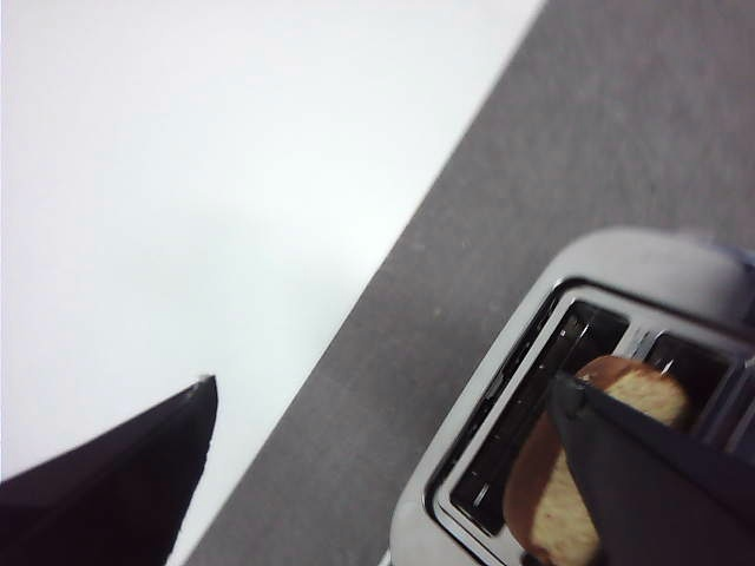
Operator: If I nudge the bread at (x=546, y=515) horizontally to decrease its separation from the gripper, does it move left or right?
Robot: left
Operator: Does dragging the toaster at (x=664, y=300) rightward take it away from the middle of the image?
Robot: yes
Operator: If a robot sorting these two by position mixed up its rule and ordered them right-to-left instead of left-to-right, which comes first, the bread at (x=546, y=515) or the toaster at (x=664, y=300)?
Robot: the toaster
